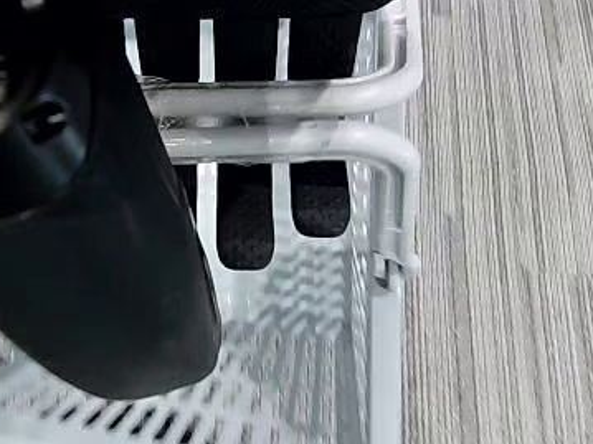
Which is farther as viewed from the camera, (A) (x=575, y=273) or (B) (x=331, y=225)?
(A) (x=575, y=273)

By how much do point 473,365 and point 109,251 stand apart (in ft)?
2.285

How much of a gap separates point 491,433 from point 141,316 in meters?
0.696

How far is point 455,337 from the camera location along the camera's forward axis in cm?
70.0

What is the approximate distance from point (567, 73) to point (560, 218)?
9.61 inches

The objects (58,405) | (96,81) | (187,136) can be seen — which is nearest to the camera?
(96,81)

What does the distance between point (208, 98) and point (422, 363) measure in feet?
2.104

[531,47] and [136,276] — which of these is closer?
[136,276]

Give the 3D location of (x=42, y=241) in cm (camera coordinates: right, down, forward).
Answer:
(-3.2, 0.3, 5.9)

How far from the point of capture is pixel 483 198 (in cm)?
75.4

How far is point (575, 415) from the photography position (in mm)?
712

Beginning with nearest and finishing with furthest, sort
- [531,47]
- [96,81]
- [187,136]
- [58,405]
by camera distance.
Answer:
[96,81] < [187,136] < [58,405] < [531,47]

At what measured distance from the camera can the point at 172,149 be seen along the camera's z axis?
0.097 meters

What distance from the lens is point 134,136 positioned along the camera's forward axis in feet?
0.209

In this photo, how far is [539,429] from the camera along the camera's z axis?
0.698 m

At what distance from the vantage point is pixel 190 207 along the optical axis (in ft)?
0.311

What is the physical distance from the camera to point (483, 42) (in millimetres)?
831

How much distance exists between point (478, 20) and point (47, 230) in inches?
35.69

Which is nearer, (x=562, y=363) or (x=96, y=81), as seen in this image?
(x=96, y=81)

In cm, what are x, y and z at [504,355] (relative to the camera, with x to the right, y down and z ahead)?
(25.5, 16.5, 70.9)

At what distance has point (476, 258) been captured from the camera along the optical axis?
72.8 cm

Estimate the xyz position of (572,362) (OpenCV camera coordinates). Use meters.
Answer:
(0.341, 0.173, 0.728)

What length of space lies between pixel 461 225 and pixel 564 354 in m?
0.198
